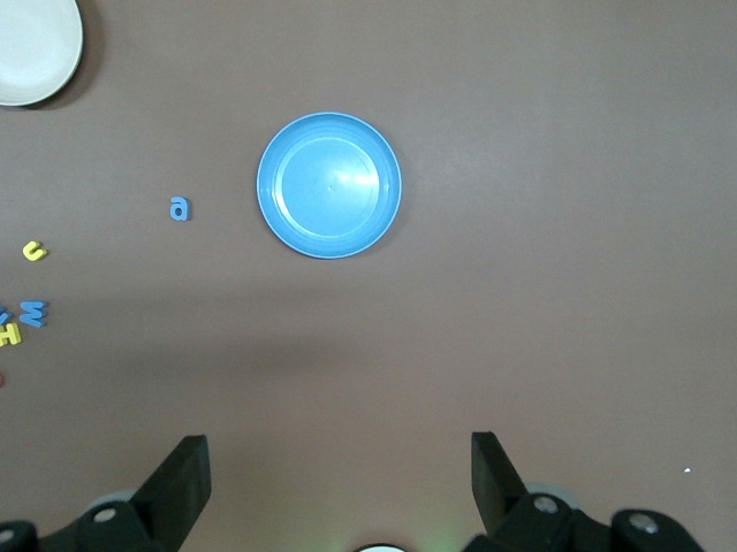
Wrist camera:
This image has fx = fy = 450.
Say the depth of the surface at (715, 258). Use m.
Estimated at 0.658 m.
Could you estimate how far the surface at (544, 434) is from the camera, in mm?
Close to 691 mm.
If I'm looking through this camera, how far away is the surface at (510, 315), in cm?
66.4 cm or so.
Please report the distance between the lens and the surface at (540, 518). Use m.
I'd estimate 0.099 m.
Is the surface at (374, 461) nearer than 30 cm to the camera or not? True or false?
False.
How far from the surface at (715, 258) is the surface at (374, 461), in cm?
About 59.9 cm, straight-line.
